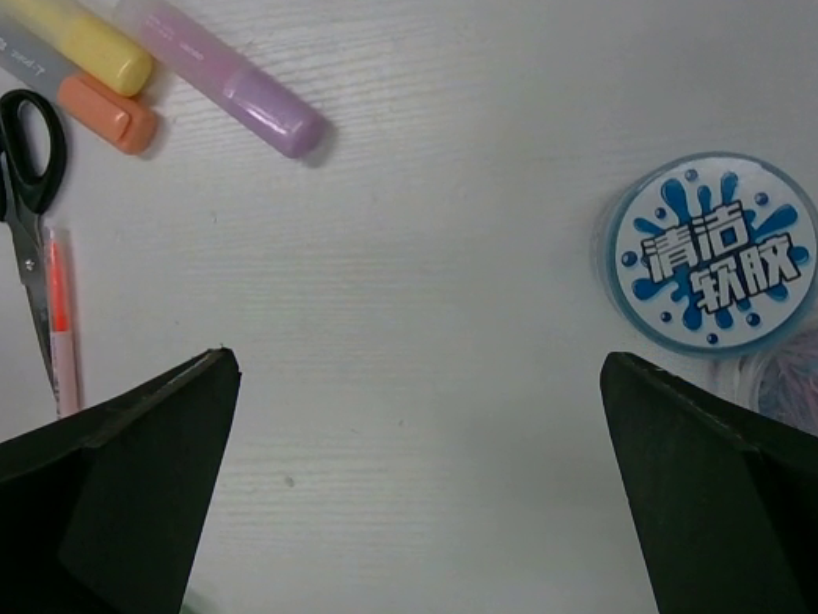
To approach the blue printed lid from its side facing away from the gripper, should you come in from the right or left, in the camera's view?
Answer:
Right
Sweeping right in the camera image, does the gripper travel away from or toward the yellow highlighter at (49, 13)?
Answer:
Away from
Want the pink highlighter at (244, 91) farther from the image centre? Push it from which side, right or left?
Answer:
Right
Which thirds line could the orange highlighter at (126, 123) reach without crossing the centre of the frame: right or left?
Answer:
Left
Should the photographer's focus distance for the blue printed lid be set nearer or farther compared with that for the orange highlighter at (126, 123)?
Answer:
Nearer
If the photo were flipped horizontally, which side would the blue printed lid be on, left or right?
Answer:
Left
